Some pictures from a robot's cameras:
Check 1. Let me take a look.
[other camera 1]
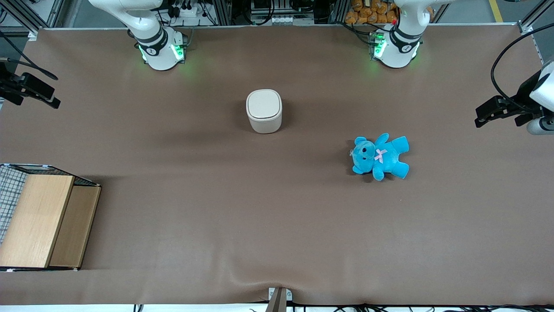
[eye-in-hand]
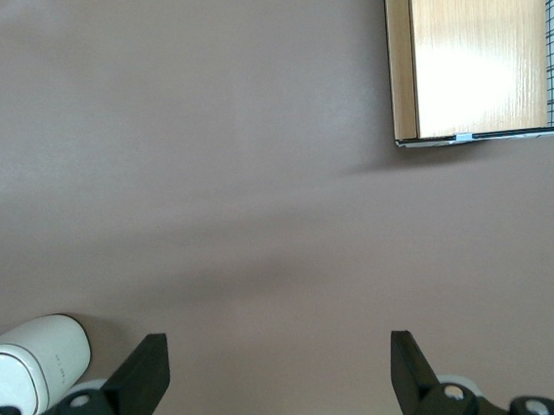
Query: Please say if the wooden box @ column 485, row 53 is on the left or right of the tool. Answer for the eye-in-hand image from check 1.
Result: right
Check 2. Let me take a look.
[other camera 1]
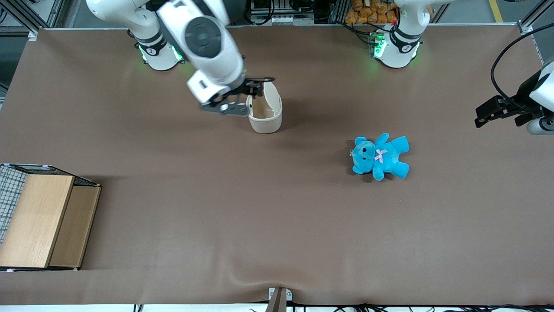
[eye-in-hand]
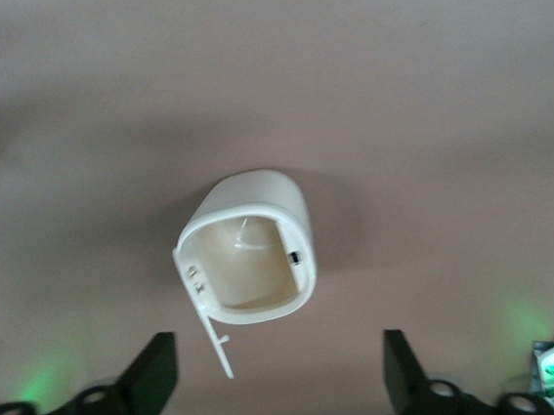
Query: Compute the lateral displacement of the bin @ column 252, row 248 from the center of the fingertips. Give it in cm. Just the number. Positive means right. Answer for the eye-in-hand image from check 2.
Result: -6.0
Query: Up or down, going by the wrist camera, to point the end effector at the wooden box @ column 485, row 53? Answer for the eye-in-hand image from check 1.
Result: up
